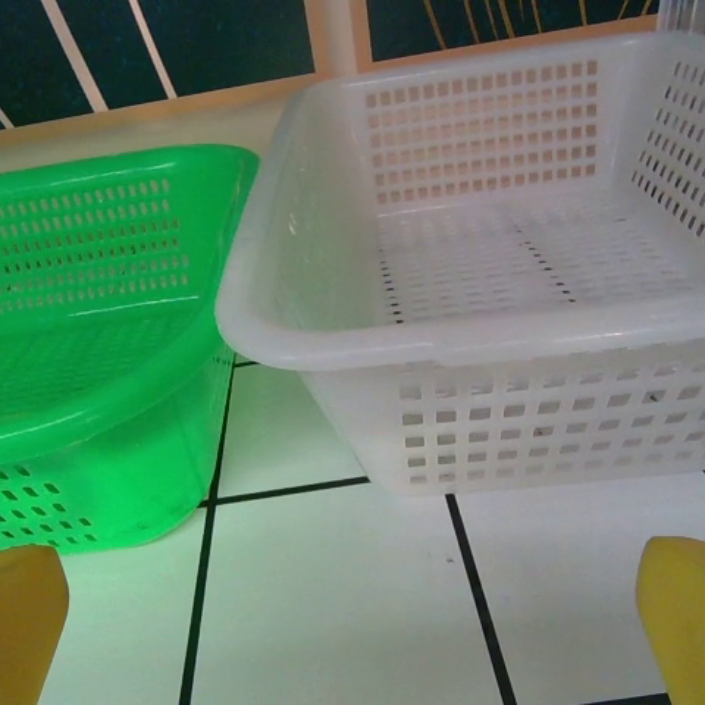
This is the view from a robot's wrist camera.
Q1. Is the green basket at [27, 338] found on the right side of the jaws from the camera's view?
A1. no

Q2. Tool tip moves 60 cm along its heading. Still short of the green basket at [27, 338] afterwards?
A2. no

